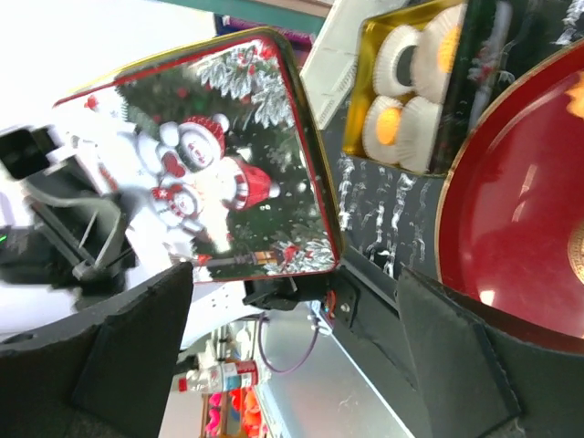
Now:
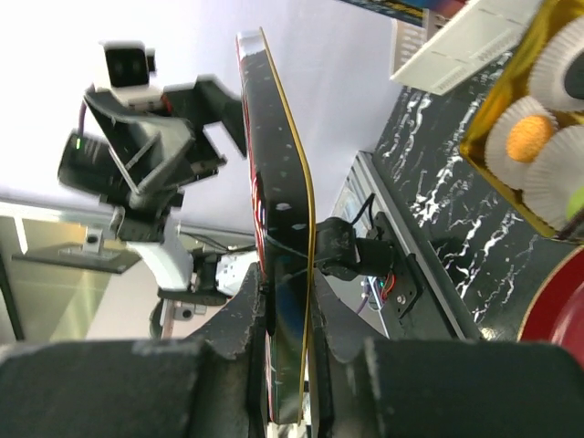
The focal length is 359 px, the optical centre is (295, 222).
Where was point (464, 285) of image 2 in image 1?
[388, 264]
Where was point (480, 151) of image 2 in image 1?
[360, 148]
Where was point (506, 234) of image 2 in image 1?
[404, 205]
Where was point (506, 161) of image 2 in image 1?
[382, 148]
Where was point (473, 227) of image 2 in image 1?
[378, 214]
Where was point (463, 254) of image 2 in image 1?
[379, 240]
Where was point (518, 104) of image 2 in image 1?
[374, 105]
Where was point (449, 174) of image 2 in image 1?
[348, 184]
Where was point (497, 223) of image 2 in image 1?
[394, 200]
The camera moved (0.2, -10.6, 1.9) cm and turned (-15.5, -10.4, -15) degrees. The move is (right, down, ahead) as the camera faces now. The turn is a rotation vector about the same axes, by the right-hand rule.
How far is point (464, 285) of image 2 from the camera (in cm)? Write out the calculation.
Same point in image 1: (388, 264)
Lens distortion: small
Corrected for the turn = (388, 264) rotated by (15.5, 10.4, 15) degrees = (459, 200)
Parallax in y = 200 - 285 = -85 px
Pixels from centre = 200 - 222 = -22 px
Depth = (focal length · move down - pixels from centre · move ahead) / parallax = (359 · (-10.6) - (-22) · 1.9) / (-85) = (-3805.4 - (-41.8)) / (-85) = -3763.6 / (-85) = 44.3 cm
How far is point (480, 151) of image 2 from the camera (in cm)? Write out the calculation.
Same point in image 1: (360, 148)
Lens distortion: small
Corrected for the turn = (360, 148) rotated by (15.5, 10.4, 15) degrees = (474, 64)
Parallax in y = 64 - 151 = -87 px
Pixels from centre = 64 - 222 = -158 px
Depth = (focal length · move down - pixels from centre · move ahead) / parallax = (359 · (-10.6) - (-158) · 1.9) / (-87) = (-3805.4 - (-300.2)) / (-87) = -3505.2 / (-87) = 40.3 cm
